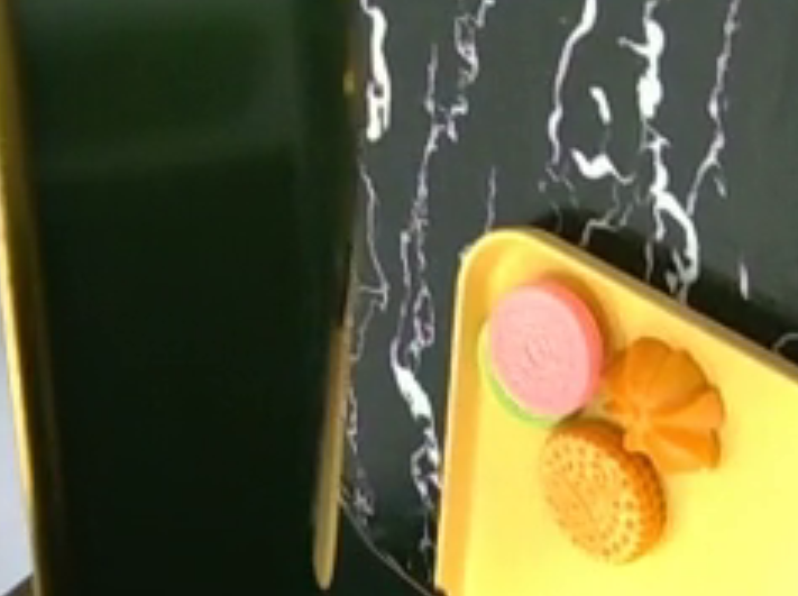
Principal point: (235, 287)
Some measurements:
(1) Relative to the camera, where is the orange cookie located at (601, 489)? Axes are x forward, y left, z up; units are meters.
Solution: [0.436, -0.121, -0.067]
